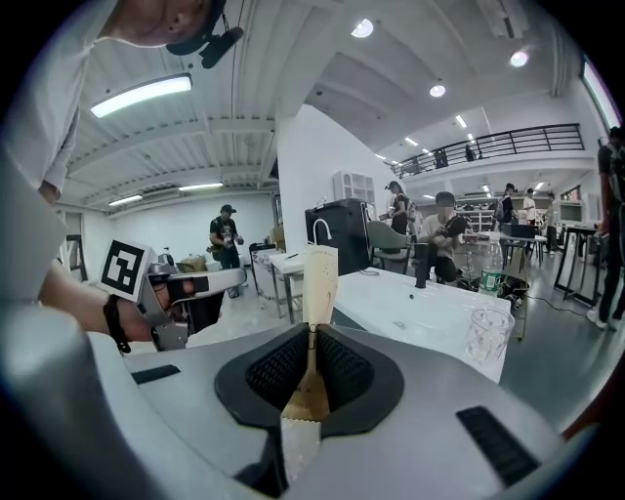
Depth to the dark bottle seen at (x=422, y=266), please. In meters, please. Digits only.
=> 0.478
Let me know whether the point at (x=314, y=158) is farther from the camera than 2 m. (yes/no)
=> yes
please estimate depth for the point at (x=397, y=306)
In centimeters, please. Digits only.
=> 41.3
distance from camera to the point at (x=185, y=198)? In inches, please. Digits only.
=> 133.8
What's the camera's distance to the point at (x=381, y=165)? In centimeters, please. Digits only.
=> 346.3
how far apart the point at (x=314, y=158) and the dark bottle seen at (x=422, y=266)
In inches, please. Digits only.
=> 110.9
